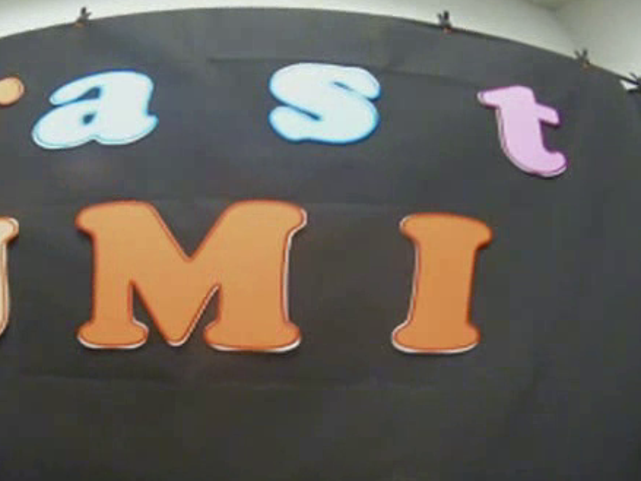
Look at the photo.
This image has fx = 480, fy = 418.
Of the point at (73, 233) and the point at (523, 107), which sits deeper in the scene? point at (523, 107)
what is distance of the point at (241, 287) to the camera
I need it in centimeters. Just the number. 80.8
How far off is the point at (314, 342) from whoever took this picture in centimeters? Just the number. 81.7
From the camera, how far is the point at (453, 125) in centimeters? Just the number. 90.2
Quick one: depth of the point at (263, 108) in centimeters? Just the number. 84.9
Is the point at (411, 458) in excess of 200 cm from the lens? No
